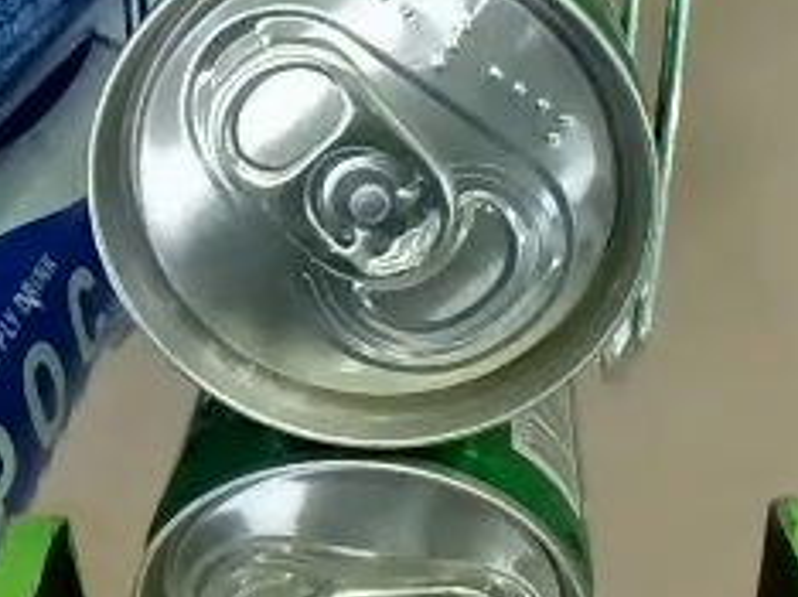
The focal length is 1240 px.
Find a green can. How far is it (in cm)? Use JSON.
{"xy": [370, 175], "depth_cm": 10.7}
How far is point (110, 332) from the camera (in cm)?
19.5
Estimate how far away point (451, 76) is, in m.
0.10
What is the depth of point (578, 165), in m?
0.11
